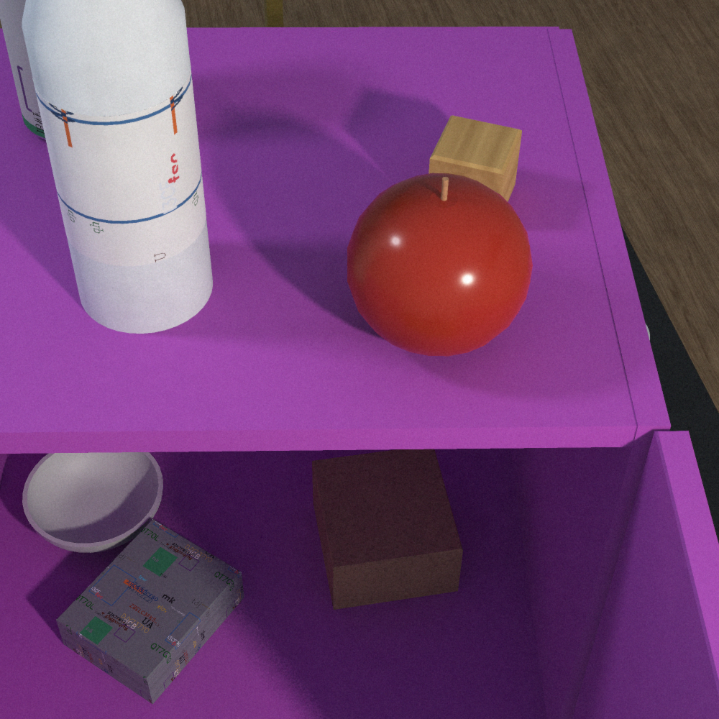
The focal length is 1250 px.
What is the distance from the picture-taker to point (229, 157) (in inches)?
24.76

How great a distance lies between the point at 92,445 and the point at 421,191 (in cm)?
17.0

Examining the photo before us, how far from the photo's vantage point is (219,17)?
3300 mm

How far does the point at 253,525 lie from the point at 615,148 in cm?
229.2

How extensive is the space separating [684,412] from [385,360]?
0.835 meters

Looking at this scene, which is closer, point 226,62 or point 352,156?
point 352,156

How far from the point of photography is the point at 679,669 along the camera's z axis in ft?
1.566

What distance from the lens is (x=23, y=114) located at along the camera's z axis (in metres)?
0.632

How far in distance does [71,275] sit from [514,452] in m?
0.387

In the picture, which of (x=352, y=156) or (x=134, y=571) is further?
(x=134, y=571)

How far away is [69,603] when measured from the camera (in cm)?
78.6

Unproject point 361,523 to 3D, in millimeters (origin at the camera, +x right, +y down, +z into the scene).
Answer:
(1, 102, 772)

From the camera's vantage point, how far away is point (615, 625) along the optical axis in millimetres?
584

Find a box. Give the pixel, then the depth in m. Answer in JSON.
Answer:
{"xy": [151, 610], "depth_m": 0.748}

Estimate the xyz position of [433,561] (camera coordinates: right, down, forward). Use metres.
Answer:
(0.046, 0.123, 0.763)

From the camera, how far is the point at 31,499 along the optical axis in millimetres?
816

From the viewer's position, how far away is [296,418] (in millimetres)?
512

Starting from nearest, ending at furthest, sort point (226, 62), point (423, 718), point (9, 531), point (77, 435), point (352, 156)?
point (77, 435) < point (352, 156) < point (226, 62) < point (423, 718) < point (9, 531)
